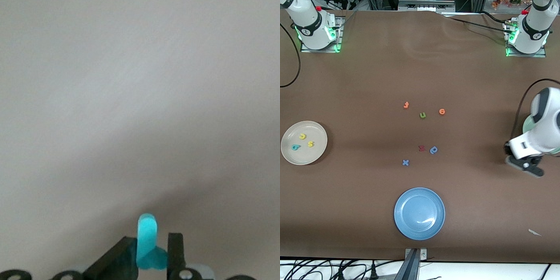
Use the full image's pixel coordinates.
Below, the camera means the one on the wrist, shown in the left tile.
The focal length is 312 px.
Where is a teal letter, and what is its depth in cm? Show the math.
Position in the image: (147, 240)
Opposite edges: (151, 268), (153, 216)
Size in the image = √((153 - 151)² + (268 - 216)²) = 52 px
Actual size ≈ 2.5 cm
Depth = focal length · actual size / size in the image = 312 · 2.5 / 52 = 15.0 cm
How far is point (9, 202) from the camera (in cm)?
24.3
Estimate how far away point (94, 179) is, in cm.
24.6
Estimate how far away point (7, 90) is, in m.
0.238
